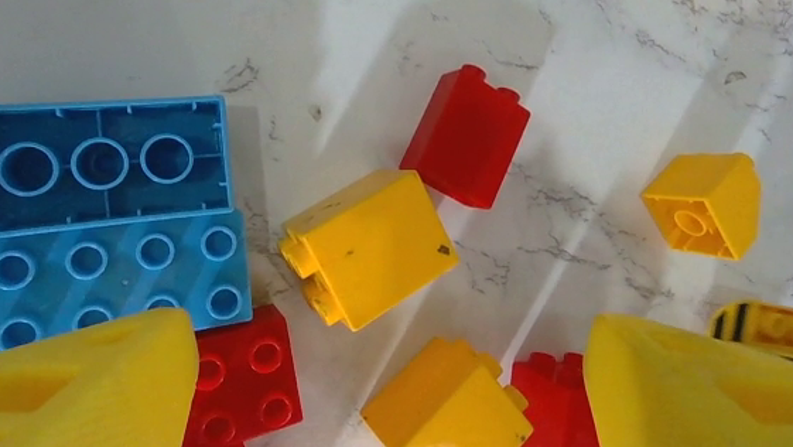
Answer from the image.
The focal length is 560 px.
To grab the blue lego at <34, 169> from the side while staying clear of the yellow lego at <373, 244>, approach from its right or left side, camera's view?
Left.
In pixel coordinates where y counts downward from the top row, which of the blue lego at <34, 169> or the yellow lego at <373, 244> has the smaller y value?
The blue lego.
Going to the blue lego at <34, 169> after the yellow lego at <373, 244>, would the gripper head right or left?
Left.
